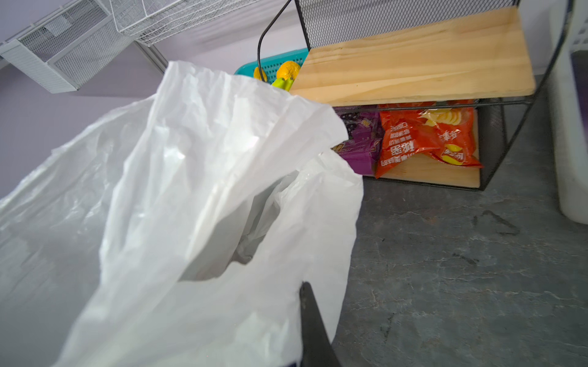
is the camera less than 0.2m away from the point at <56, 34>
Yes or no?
no
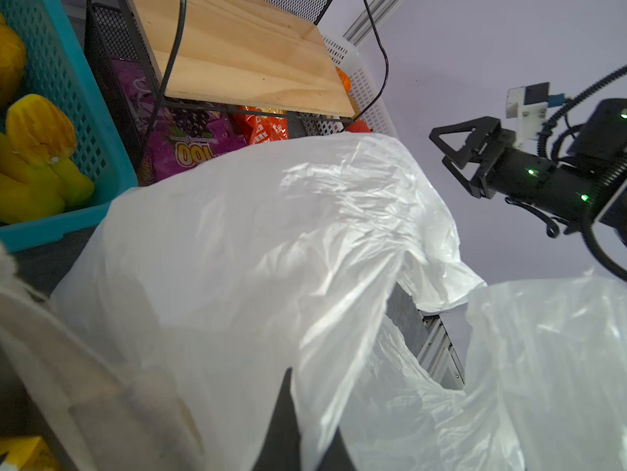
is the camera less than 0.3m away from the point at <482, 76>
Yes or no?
no
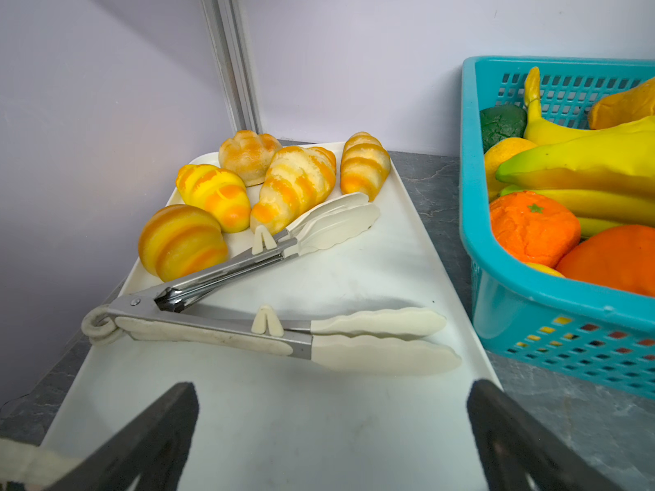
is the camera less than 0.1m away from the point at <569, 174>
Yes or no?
no
